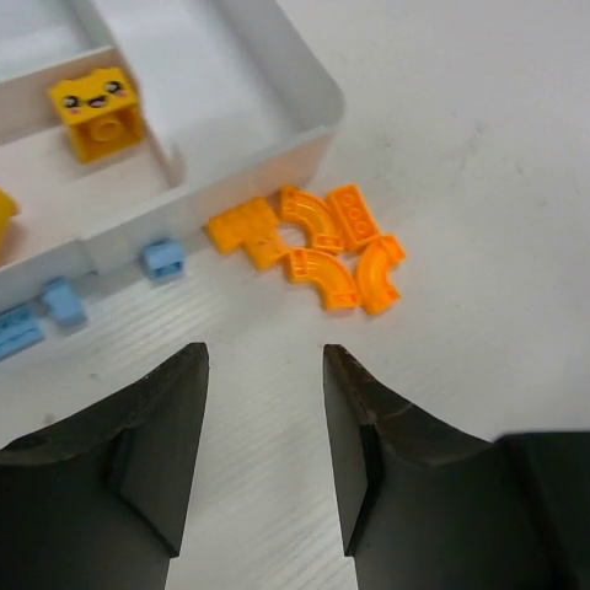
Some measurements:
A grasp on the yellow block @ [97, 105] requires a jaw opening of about 3.3 centimeters.
